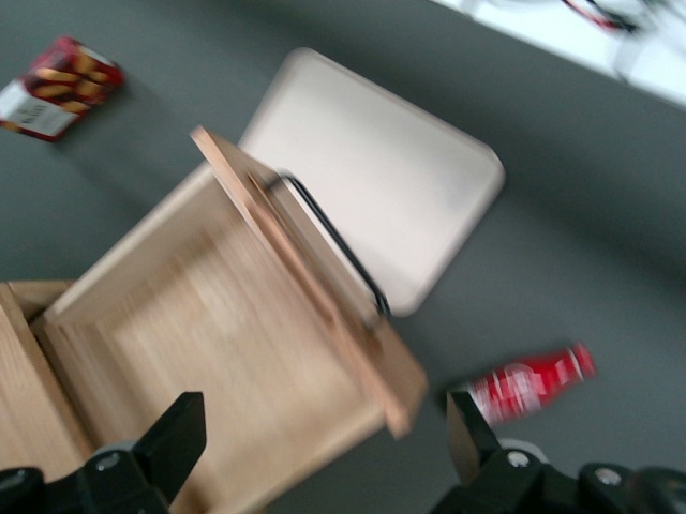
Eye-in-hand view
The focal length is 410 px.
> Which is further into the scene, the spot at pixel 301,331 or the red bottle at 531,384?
the red bottle at 531,384
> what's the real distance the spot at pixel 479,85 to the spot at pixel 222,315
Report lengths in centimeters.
approx. 47.2 cm
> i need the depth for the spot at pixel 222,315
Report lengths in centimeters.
approx. 40.6 cm
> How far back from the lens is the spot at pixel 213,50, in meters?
approx. 0.706 m
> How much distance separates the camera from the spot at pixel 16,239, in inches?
approx. 32.5 in
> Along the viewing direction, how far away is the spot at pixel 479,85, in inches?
approx. 23.1 in
